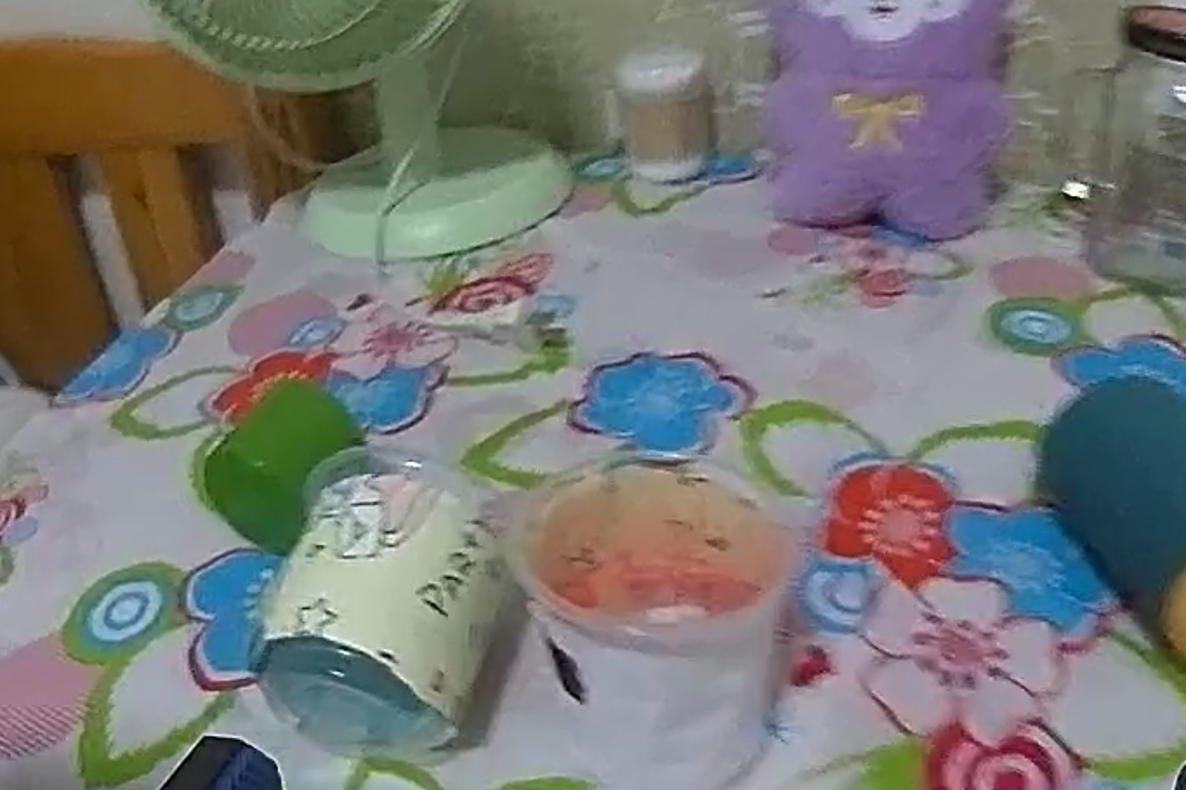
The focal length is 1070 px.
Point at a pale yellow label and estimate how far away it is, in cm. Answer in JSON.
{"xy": [388, 608], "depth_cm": 28.2}
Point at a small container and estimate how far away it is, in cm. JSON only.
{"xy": [660, 113], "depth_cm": 64.6}
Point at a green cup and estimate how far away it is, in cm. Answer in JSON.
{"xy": [270, 452], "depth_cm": 36.7}
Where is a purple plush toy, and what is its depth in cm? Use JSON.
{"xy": [882, 44], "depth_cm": 54.0}
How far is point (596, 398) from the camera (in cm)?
46.6
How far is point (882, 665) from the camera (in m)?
0.34
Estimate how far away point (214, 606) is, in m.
0.36
